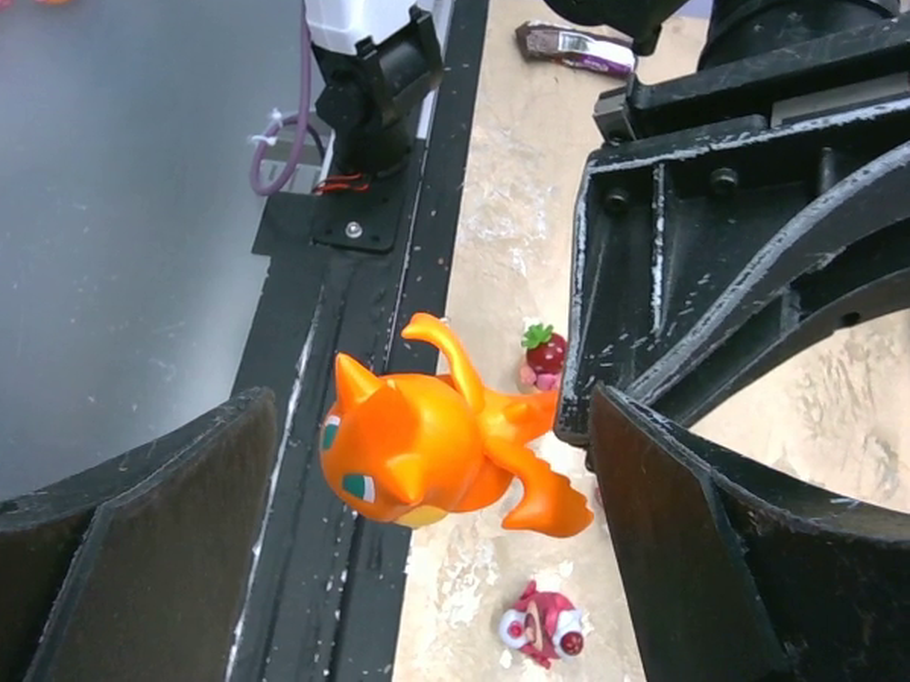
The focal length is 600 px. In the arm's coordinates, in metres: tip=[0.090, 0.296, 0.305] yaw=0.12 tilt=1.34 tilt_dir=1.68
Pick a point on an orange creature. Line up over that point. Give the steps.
Orange creature: at (418, 447)
Going straight down, the gripper lands at: (430, 398)
Error right in the picture ≈ -0.003 m
Error up in the picture ≈ -0.015 m
Picture right, in the arm's axes = (cos(yaw), sin(yaw)) = (cos(0.12), sin(0.12)) = (0.993, 0.120)
Picture up, in the arm's axes = (-sin(yaw), cos(yaw)) = (-0.120, 0.993)
Move = error right × picture right + error up × picture up = -0.003 × (0.993, 0.120) + (-0.015) × (-0.120, 0.993) = (-0.001, -0.015) m
Target = tip + move = (0.090, 0.296) + (-0.001, -0.015) = (0.089, 0.281) m
Length of the move = √((-0.001)² + (-0.015)²) = 0.015 m
Lined up before moving (within 0.02 m)? 0.015 < 0.02, so yes
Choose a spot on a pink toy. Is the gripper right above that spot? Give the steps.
Pink toy: at (540, 628)
Going straight down, the gripper lands at: (430, 398)
Error right in the picture ≈ 0.073 m
Error up in the picture ≈ -0.053 m
Picture right, in the arm's axes = (cos(yaw), sin(yaw)) = (cos(0.12), sin(0.12)) = (0.993, 0.120)
Picture up, in the arm's axes = (-sin(yaw), cos(yaw)) = (-0.120, 0.993)
Move = error right × picture right + error up × picture up = 0.073 × (0.993, 0.120) + (-0.053) × (-0.120, 0.993) = (0.079, -0.044) m
Target = tip + move = (0.090, 0.296) + (0.079, -0.044) = (0.169, 0.252) m
Length of the move = √(0.079² + (-0.044)²) = 0.090 m
Lined up (within 0.02 m)? 0.090 ≥ 0.02, so no
